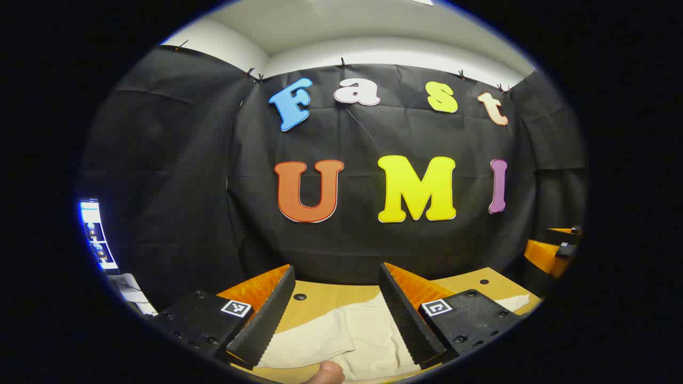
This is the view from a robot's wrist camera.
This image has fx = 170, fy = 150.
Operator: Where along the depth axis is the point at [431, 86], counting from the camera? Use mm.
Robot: 590 mm
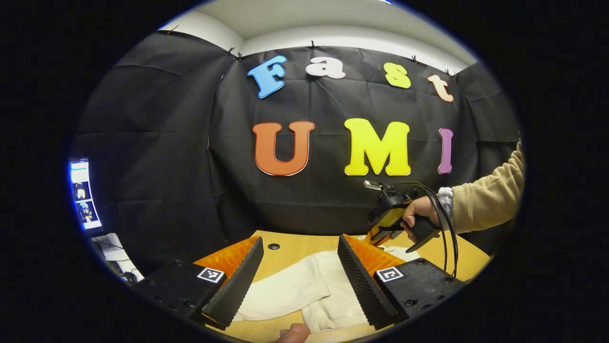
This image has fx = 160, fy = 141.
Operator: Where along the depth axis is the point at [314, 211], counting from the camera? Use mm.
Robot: 664 mm
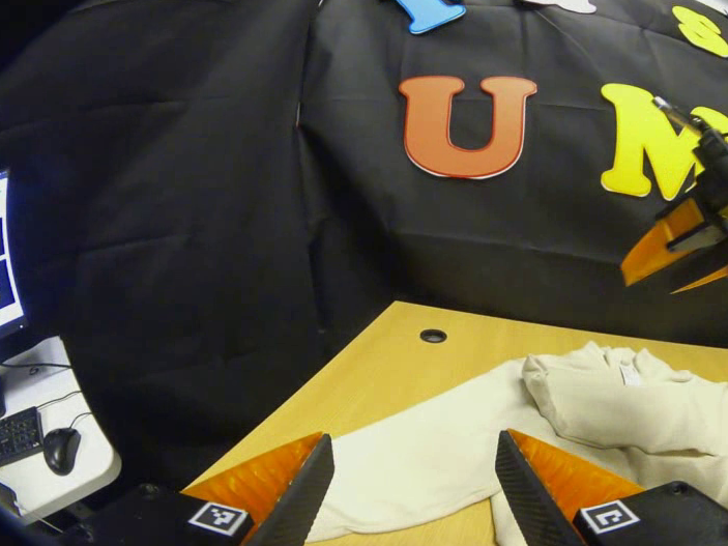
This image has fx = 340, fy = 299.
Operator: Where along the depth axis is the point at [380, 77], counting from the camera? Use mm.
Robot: 661 mm
